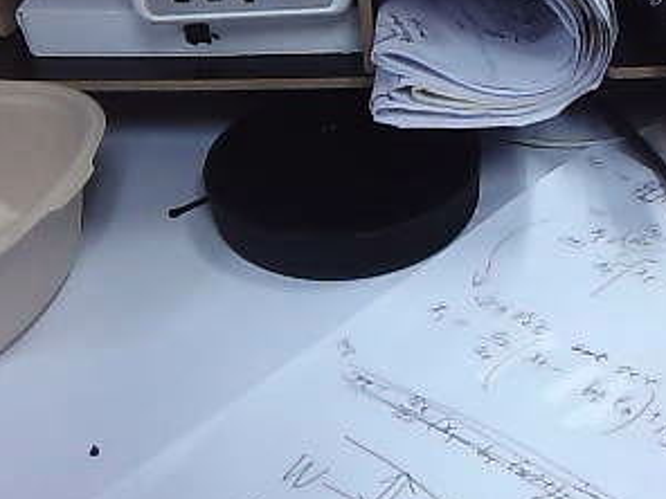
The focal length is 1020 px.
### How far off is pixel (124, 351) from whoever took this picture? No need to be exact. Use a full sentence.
The distance from the camera to pixel (124, 351) comes out to 33 centimeters.

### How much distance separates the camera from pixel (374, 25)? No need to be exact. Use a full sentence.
The z-distance from the camera to pixel (374, 25) is 36 centimeters.

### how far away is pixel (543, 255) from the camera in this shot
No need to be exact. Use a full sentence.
From the viewpoint of this photo, pixel (543, 255) is 35 centimeters away.

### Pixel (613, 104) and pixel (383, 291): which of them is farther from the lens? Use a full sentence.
Given pixel (613, 104) and pixel (383, 291), the farther one from the lens is pixel (613, 104).

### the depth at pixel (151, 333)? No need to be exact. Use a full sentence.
Pixel (151, 333) has a depth from the camera of 34 centimeters.

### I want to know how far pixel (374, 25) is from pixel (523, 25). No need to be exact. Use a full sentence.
Pixel (523, 25) lies at a distance from pixel (374, 25) of about 5 centimeters.

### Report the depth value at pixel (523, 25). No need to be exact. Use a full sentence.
Measured from the camera, pixel (523, 25) is 34 centimeters away.

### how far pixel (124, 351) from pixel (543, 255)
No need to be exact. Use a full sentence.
The vector from pixel (124, 351) to pixel (543, 255) has a length of 14 centimeters.

